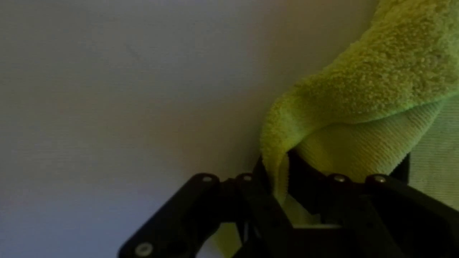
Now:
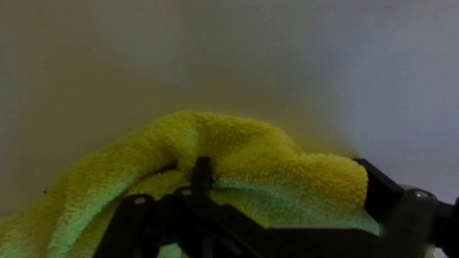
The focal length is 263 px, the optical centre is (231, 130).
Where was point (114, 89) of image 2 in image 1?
[213, 53]
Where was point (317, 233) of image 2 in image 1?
on the gripper
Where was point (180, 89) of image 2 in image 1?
[286, 29]
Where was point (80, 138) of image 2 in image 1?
[185, 121]
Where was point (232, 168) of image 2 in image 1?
[378, 85]
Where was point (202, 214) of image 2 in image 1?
on the gripper
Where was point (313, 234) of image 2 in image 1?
on the gripper
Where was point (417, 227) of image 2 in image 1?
on the gripper
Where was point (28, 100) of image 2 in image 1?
[117, 99]
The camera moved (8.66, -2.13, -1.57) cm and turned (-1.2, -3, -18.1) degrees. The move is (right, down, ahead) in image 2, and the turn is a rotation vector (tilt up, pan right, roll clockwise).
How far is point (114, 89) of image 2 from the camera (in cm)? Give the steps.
Match in image 1: (213, 53)
Lens distortion: small
Without the rotation = (213, 53) rotated by (1.2, 3, 18.1) degrees = (252, 47)
Disparity in x = 252 − 114 = 138 px
Pixels from centre = 252 − 231 = 21 px
Depth = (focal length × move right − pixels from centre × move ahead) / disparity = (263 × 8.66 − 21 × (-1.57)) / 138 = (2277.58 − (-32.97)) / 138 = 2310.55 / 138 = 16.7 cm
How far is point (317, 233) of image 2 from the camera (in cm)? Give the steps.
Match in image 1: it moves with the camera, so can't triangulate
Depth ≈ 9.3 cm
